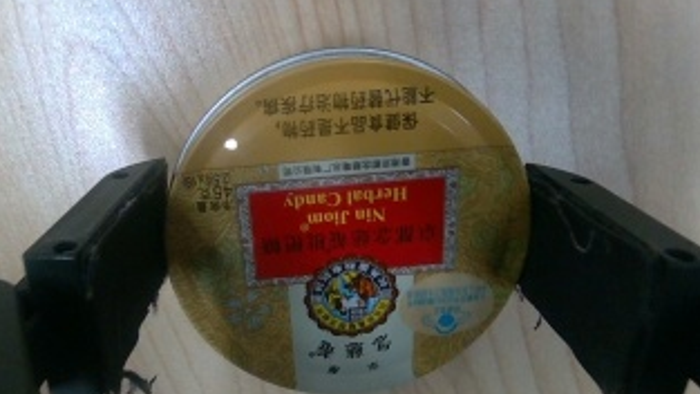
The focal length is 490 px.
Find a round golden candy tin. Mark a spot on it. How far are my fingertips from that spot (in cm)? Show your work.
Where the fingertips would meet: pixel (330, 207), depth ≈ 11.2 cm
Round golden candy tin: pixel (350, 204), depth ≈ 7.9 cm
Ahead = object depth - fingertip depth = 7.9 - 11.2 = -3.3 cm
Right of the fingertips ≈ 0.1 cm
Down from the fingertips ≈ -0.3 cm
Distance = sqrt(ahead^2 + right^2 + down^2) = sqrt((-3.3)^2 + 0.1^2 + (-0.3)^2) = 3.3 cm
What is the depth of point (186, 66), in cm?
10.2
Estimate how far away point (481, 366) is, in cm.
13.3
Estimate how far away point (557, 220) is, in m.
0.081
